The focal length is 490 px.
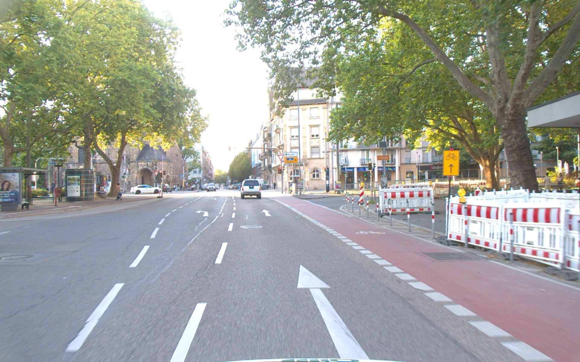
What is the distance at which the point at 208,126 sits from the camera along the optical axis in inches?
2315

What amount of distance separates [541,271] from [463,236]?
3469mm

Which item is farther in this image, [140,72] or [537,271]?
[140,72]

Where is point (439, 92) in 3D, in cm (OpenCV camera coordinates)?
(826, -463, 2775)

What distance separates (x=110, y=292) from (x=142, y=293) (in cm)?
46

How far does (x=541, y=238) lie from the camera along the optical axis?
9057mm

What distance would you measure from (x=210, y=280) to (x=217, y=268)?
0.96 meters

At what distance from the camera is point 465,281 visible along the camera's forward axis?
7.49 metres

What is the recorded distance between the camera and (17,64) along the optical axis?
93.4 ft

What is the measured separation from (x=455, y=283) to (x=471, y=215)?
458 centimetres

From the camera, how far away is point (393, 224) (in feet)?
57.5

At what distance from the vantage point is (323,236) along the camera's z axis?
45.1 feet

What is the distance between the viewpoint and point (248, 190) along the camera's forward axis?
149 feet

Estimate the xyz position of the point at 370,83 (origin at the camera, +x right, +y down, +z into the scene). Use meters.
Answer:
(6.87, -8.25, 44.46)

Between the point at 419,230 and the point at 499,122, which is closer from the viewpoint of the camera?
the point at 419,230

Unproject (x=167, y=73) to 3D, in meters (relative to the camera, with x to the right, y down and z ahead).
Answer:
(-12.40, -9.76, 47.55)

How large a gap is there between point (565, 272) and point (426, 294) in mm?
2846

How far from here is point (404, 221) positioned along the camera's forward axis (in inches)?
727

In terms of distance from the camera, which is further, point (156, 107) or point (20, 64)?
point (156, 107)

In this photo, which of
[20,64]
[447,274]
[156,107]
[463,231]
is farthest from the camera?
[156,107]

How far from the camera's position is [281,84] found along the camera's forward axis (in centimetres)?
2315

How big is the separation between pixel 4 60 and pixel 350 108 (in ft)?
86.7

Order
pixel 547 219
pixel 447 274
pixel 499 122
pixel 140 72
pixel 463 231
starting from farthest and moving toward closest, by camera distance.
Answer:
pixel 140 72
pixel 499 122
pixel 463 231
pixel 547 219
pixel 447 274
